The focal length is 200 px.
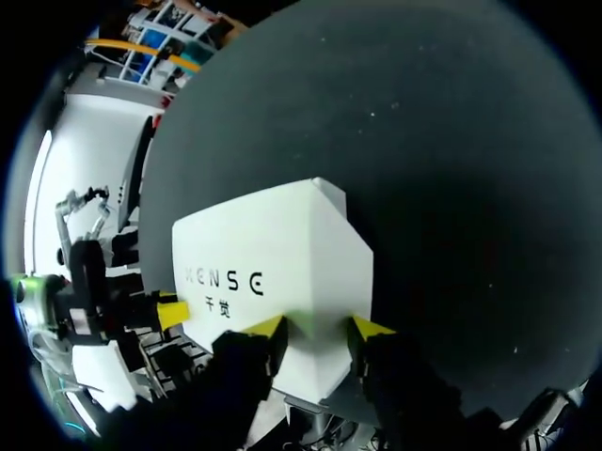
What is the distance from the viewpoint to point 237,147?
19.9 centimetres

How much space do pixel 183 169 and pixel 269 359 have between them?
0.344 m

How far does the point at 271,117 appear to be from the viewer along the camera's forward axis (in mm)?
174

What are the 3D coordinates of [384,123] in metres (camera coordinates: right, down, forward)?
(0.052, -0.087, 0.121)

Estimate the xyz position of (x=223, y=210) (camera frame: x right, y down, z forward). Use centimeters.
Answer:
(-7.0, -2.3, 13.9)

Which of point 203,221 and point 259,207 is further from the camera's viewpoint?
point 203,221

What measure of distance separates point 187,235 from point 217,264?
6.7 cm

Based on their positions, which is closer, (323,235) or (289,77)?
(323,235)

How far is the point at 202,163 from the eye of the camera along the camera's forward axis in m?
0.240

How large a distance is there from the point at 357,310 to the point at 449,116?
15.2 centimetres

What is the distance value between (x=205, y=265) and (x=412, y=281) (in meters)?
0.163

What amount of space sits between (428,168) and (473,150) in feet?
0.130

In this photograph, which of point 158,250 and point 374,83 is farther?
point 158,250

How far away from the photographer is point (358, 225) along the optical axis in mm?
133

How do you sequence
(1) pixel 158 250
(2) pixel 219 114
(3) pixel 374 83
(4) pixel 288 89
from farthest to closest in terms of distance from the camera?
1. (1) pixel 158 250
2. (2) pixel 219 114
3. (4) pixel 288 89
4. (3) pixel 374 83

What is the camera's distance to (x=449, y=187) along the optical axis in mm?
102

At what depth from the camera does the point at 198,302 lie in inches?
6.50

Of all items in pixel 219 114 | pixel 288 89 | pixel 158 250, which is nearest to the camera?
pixel 288 89

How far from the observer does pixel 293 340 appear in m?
0.103

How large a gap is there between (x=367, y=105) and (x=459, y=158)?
0.082 metres

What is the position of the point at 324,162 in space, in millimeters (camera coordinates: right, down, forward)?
(7, -62, 146)

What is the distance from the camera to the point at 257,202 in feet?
0.395

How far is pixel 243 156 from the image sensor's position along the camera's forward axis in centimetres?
19.2
